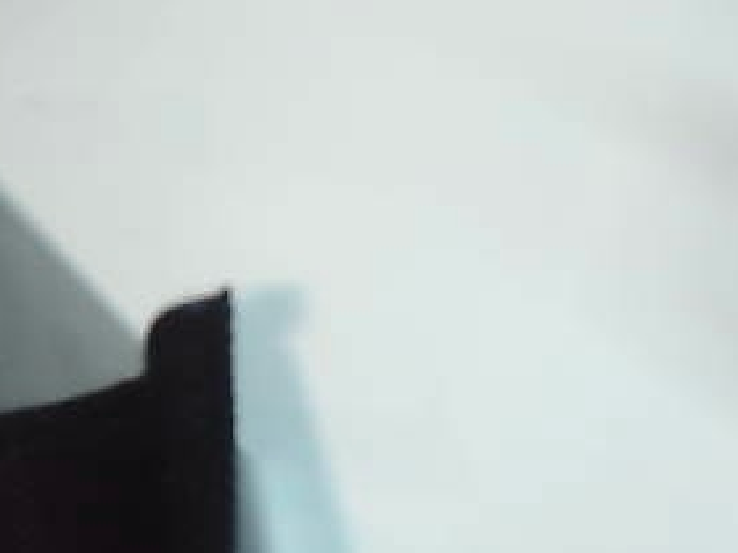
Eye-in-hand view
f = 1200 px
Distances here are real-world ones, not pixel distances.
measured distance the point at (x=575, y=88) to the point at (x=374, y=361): 11.6 cm
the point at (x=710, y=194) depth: 36.1 cm
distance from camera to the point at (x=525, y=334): 35.4 cm
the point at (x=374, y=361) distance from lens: 36.6 cm
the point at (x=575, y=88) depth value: 40.1 cm
